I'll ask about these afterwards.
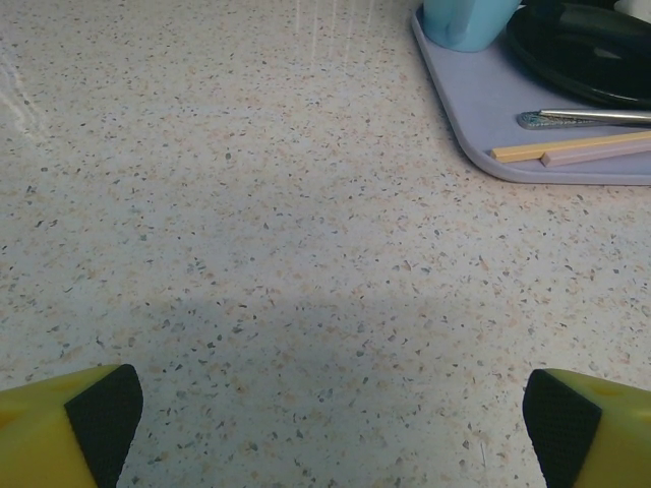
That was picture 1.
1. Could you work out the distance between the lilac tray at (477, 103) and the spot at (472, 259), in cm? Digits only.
14
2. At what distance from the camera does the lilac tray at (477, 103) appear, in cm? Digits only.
28
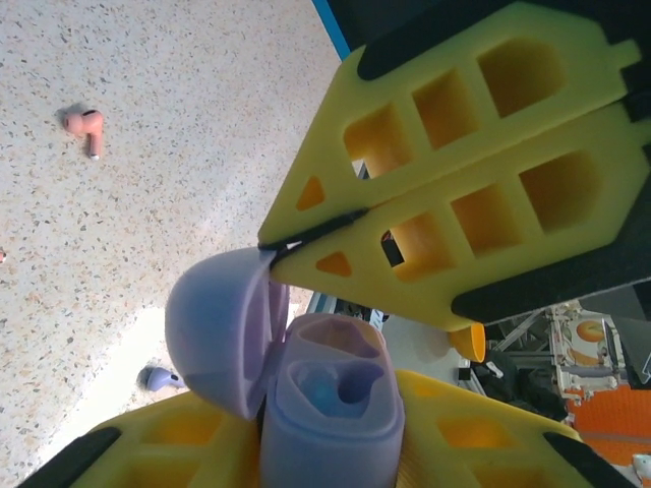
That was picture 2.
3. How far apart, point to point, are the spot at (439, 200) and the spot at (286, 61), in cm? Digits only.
48
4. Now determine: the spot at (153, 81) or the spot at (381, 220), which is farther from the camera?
spot at (153, 81)
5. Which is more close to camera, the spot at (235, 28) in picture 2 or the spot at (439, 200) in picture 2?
spot at (439, 200) in picture 2
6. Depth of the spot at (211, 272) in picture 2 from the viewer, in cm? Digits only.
6
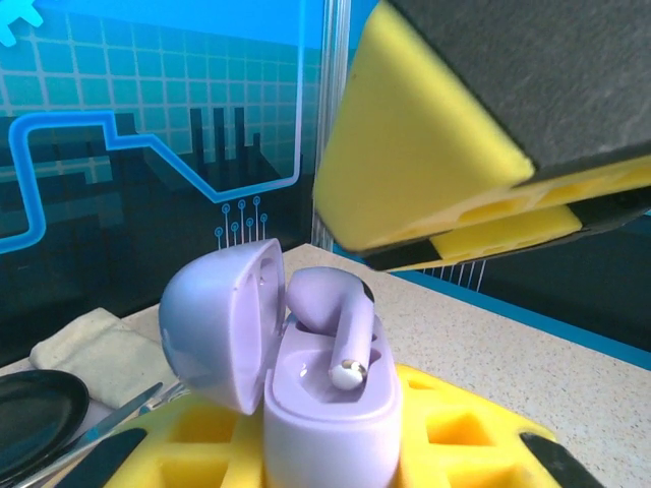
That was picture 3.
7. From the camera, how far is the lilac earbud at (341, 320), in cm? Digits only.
7
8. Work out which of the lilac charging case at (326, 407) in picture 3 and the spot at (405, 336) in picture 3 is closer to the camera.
lilac charging case at (326, 407) in picture 3
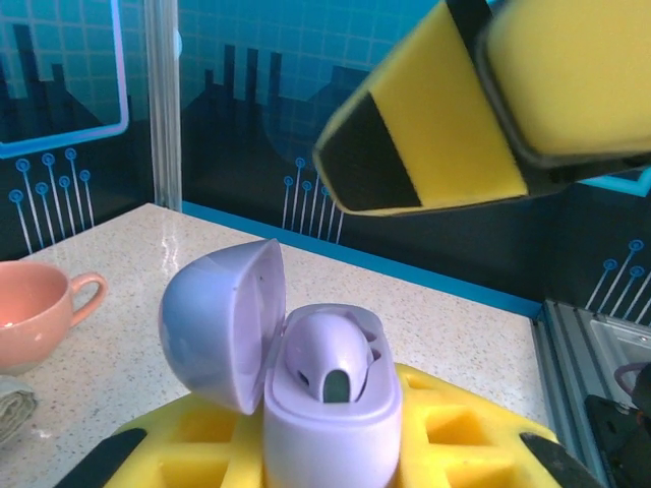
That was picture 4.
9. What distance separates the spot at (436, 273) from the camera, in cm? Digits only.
69
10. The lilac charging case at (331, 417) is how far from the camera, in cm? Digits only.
5
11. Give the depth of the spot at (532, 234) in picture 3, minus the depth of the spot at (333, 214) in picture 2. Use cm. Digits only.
4
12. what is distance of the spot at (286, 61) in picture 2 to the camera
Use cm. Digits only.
48
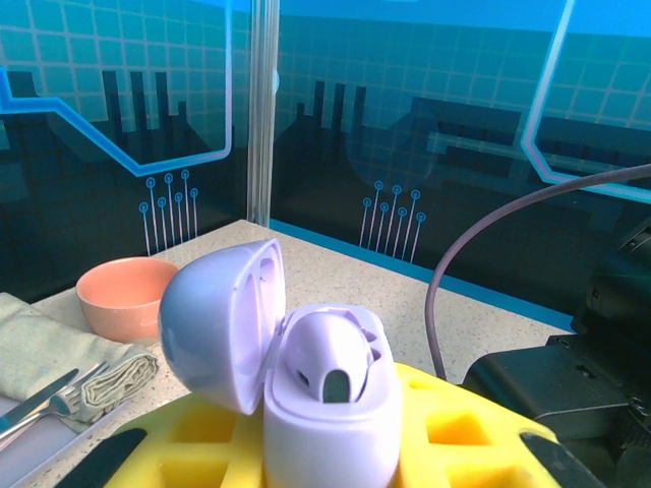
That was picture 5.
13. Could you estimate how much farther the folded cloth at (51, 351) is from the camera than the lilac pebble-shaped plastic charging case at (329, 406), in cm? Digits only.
37
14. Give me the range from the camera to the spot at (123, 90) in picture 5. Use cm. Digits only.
57
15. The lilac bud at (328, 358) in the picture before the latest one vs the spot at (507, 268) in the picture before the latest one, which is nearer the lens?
lilac bud at (328, 358) in the picture before the latest one
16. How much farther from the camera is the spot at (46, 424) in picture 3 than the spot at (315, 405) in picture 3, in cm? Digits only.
34
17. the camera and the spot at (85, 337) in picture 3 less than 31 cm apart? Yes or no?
No.
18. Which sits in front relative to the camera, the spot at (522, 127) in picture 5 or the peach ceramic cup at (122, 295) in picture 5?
peach ceramic cup at (122, 295) in picture 5
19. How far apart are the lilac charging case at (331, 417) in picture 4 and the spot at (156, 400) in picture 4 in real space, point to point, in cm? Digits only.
39
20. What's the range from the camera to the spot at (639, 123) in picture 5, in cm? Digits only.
53
